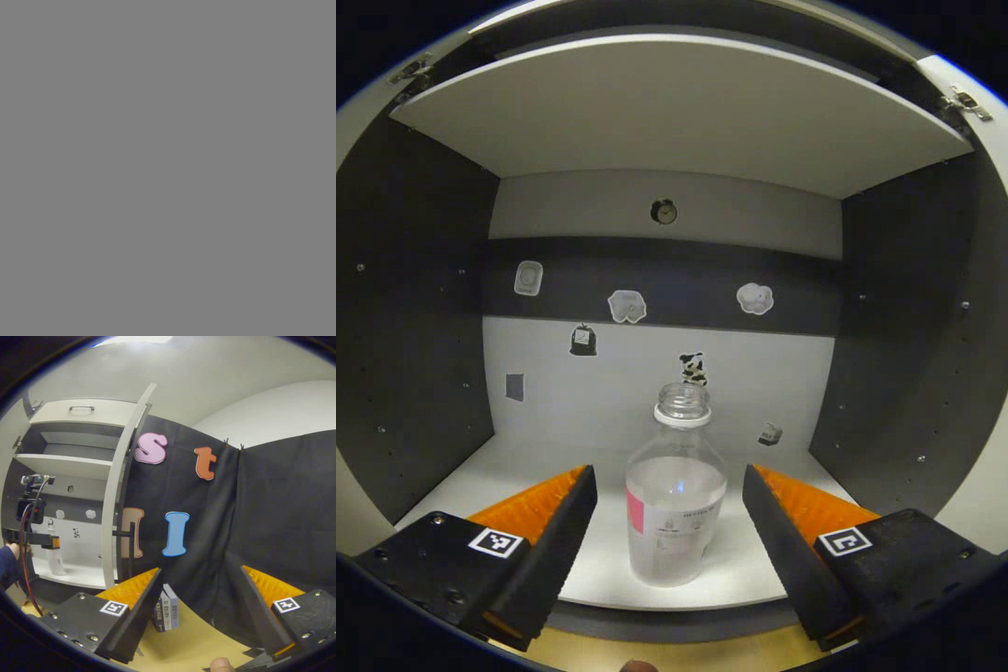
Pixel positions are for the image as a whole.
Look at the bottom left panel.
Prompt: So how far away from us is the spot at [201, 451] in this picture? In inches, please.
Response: 35.5 inches

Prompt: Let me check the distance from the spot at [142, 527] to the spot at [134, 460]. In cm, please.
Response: 40.2 centimeters

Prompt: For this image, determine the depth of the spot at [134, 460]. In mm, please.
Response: 756 millimeters

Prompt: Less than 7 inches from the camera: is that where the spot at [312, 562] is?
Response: Nope

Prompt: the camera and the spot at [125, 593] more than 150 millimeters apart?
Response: Nope

